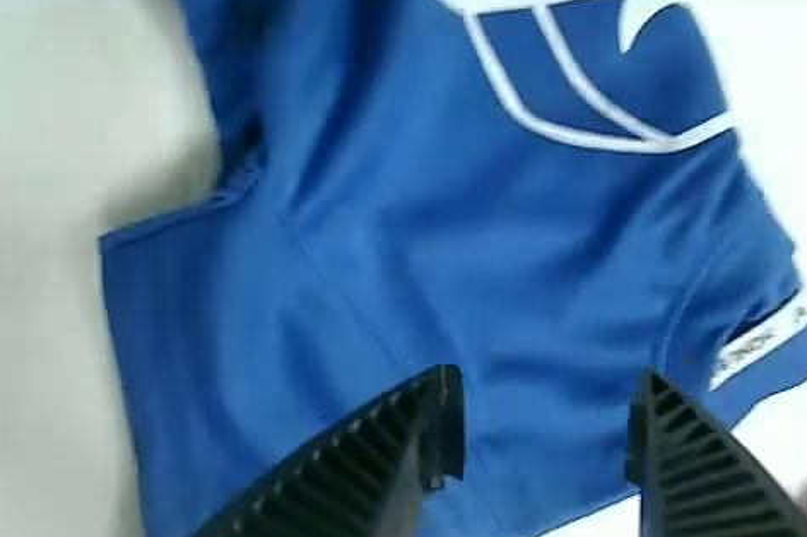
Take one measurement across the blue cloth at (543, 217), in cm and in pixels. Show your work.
Physical size ≈ 18.4 cm
Endpoints: (140, 223), (771, 214)
Size in pixels = √((771 − 140)² + (223 − 214)²) = 631 px
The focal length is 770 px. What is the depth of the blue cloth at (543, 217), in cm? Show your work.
Depth = focal length × physical size ÷ size in pixels = 770 × 18.4 ÷ 631 = 22.5 cm
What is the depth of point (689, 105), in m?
0.232
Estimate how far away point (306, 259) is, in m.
0.215
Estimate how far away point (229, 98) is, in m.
0.208
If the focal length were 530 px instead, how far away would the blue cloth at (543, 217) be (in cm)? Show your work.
Depth = focal length × physical size ÷ size in pixels = 530 × 18.4 ÷ 631 = 15.5 cm
